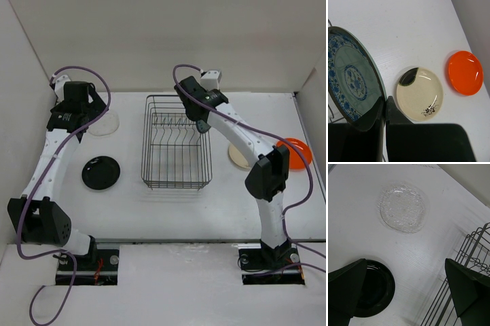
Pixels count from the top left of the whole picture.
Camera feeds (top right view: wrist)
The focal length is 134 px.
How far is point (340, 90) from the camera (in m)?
0.201
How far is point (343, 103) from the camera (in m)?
0.205
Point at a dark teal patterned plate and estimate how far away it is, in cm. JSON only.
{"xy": [348, 76], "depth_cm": 18.0}
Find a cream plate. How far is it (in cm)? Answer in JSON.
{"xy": [419, 94], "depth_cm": 39.2}
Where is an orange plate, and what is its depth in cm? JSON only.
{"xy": [465, 72], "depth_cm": 45.1}
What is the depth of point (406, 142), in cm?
3.1
